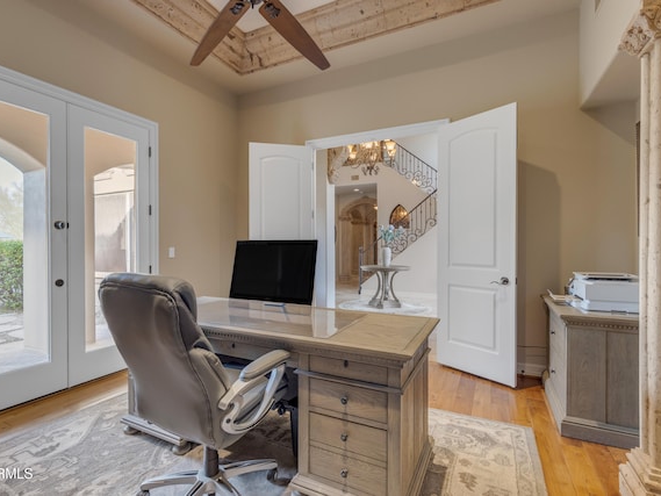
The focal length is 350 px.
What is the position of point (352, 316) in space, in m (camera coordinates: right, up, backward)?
(0.13, -0.41, -2.05)

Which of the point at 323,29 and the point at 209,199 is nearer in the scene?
the point at 323,29

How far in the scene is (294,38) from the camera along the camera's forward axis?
8.18ft

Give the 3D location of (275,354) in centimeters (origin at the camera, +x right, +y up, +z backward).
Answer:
(-24, -47, -150)

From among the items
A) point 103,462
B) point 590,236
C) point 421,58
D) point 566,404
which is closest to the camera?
point 103,462

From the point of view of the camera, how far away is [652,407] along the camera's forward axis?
152 centimetres

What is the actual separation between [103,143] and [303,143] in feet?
6.96

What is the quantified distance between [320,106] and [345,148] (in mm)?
3418

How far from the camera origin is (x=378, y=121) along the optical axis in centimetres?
385

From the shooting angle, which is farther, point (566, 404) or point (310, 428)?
point (566, 404)

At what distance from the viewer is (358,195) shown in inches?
471

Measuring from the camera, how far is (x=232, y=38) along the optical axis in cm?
379

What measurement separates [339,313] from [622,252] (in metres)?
2.53

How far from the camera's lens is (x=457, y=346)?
3334 millimetres

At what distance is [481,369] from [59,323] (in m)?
3.60

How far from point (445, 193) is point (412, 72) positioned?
4.48 feet

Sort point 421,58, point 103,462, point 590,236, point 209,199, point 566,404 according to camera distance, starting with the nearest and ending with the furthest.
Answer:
point 103,462 < point 566,404 < point 590,236 < point 421,58 < point 209,199

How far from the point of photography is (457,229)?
10.9 ft

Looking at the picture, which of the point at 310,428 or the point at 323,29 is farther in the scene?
the point at 323,29

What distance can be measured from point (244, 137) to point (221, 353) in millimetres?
3524

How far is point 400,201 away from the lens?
31.1ft

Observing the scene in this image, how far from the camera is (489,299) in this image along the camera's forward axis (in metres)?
3.08

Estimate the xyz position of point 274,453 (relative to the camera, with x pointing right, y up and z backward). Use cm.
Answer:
(-32, -118, -198)
